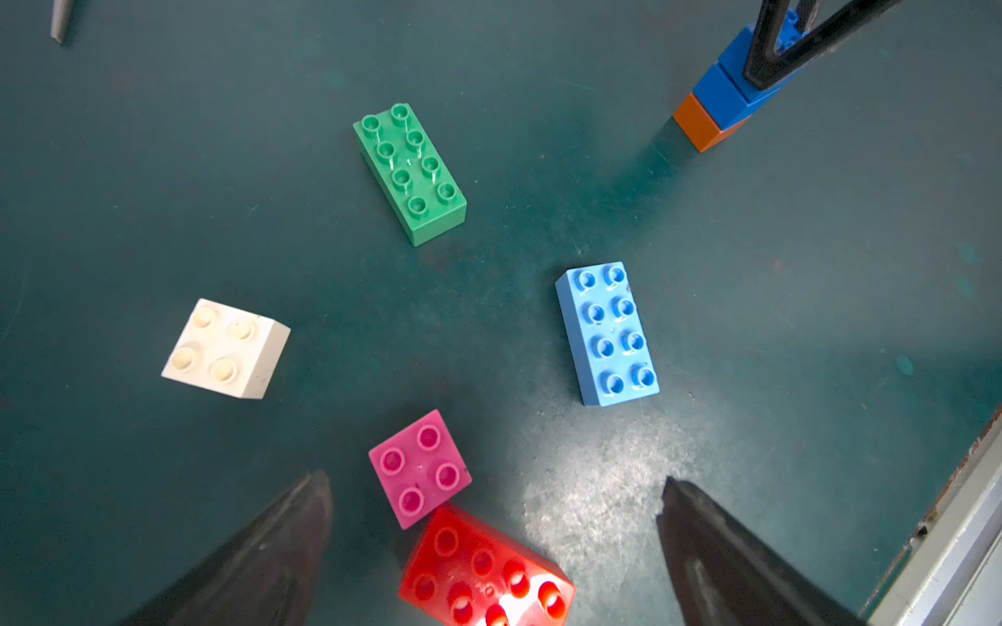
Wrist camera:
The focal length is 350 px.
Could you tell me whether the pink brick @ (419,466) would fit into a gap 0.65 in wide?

Nope.

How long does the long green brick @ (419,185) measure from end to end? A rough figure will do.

Around 3 in.

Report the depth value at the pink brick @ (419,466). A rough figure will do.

Around 6 in.

